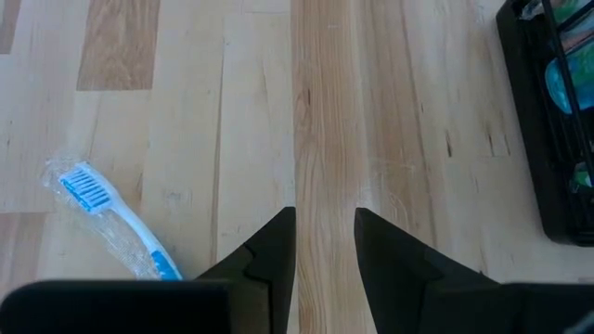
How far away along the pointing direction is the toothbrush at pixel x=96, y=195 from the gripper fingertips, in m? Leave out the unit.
0.045

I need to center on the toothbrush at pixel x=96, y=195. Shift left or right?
left

